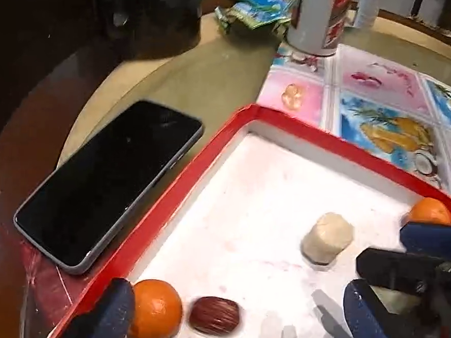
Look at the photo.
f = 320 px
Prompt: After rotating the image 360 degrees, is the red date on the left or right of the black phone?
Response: Right

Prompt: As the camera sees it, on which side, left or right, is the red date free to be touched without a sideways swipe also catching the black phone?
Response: Right

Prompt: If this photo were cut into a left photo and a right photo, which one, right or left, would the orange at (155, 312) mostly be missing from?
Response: Right

